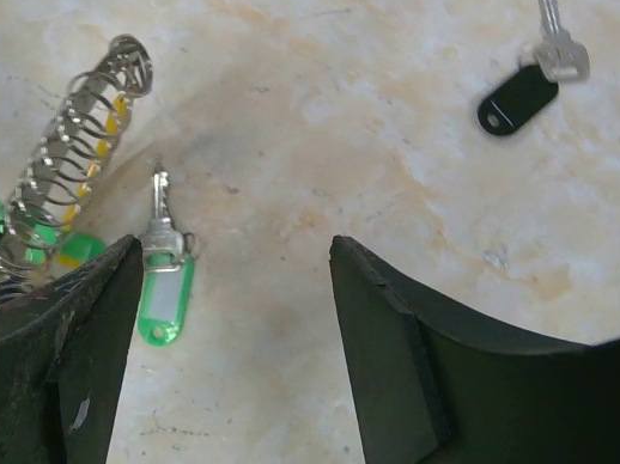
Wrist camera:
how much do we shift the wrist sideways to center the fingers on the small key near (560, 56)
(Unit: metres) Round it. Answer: Just about 0.16 metres to the right.
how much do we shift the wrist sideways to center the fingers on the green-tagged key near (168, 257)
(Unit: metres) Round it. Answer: Just about 0.04 metres to the left.
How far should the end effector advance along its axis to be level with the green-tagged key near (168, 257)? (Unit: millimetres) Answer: Around 39 millimetres to go.
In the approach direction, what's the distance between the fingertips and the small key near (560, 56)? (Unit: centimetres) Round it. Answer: 11 centimetres forward.
